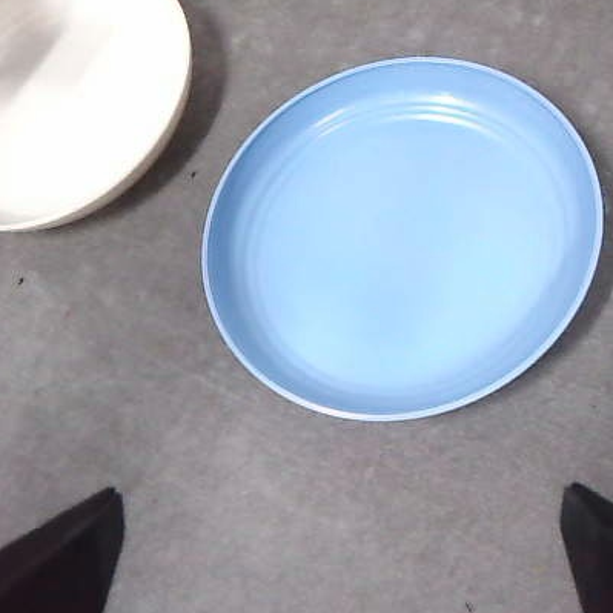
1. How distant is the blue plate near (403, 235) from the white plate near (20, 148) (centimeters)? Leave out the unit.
25.8
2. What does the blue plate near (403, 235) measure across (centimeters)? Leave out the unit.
19.7
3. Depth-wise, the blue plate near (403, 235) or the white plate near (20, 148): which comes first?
blue plate
